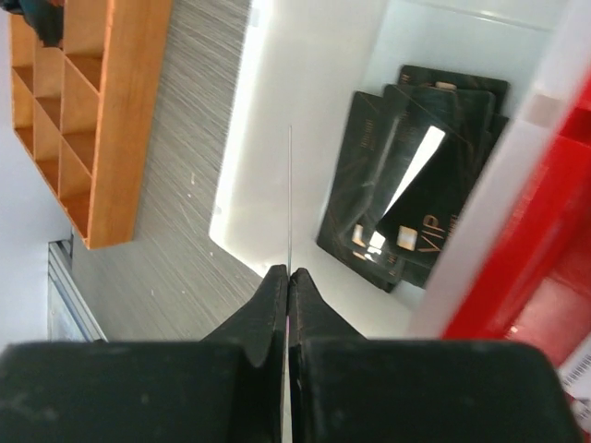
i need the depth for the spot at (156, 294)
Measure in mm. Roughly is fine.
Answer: 439
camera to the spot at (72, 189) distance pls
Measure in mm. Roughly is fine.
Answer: 459
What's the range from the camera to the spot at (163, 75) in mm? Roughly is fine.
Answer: 350
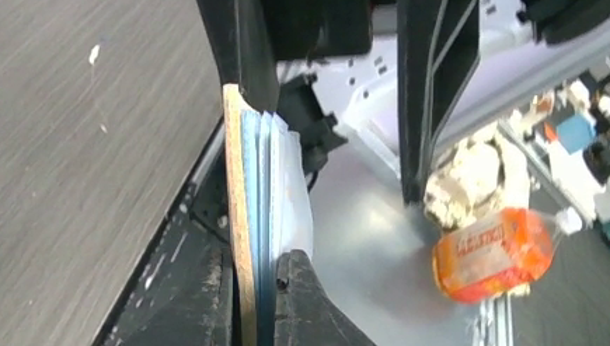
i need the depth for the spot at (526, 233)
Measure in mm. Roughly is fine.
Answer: 807
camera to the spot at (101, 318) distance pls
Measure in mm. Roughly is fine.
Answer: 479
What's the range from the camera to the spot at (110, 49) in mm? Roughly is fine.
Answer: 629
